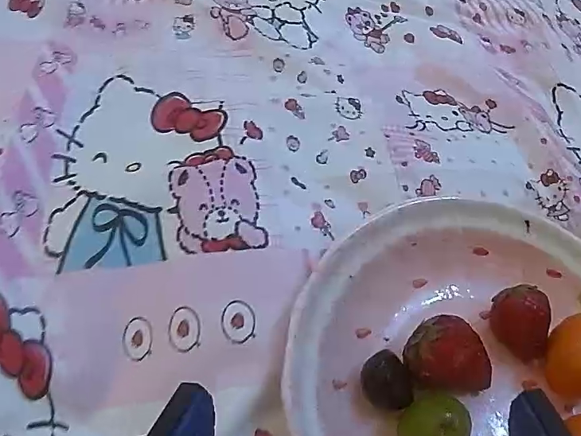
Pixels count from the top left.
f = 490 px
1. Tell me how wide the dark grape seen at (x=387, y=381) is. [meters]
0.022 m
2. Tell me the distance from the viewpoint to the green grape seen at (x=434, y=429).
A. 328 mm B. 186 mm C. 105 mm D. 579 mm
B
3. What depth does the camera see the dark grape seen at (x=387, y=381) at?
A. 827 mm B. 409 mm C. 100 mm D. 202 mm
D
